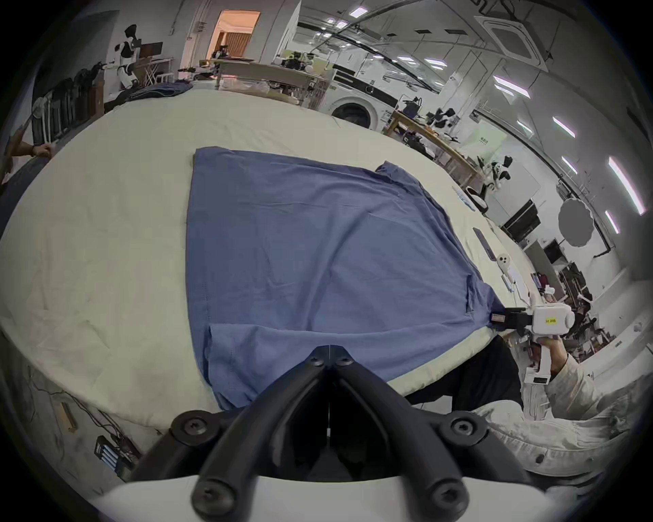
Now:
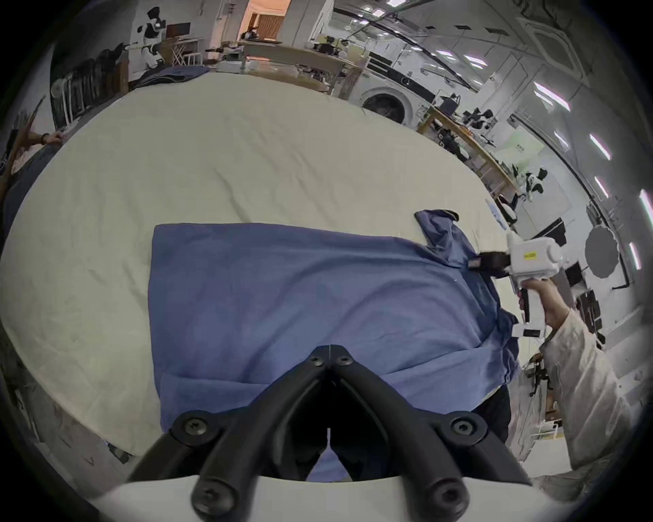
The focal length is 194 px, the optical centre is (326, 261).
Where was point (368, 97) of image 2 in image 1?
[336, 107]
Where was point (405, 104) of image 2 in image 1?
[370, 111]
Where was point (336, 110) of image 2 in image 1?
[311, 119]
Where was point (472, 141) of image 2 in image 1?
[437, 140]
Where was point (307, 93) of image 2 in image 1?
[284, 106]
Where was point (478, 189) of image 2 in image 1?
[444, 179]
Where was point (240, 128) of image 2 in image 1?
[236, 133]
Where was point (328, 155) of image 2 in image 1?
[312, 153]
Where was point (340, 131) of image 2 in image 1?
[318, 135]
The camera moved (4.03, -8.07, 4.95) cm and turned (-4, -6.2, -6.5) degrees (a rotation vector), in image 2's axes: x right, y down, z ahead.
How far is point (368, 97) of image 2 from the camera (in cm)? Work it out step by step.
In image 1: (336, 107)
Lens distortion: too large to triangulate
Depth by eye ≈ 107.1 cm
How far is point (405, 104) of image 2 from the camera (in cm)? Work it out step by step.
In image 1: (370, 111)
Lens distortion: too large to triangulate
Depth by eye ≈ 107.4 cm
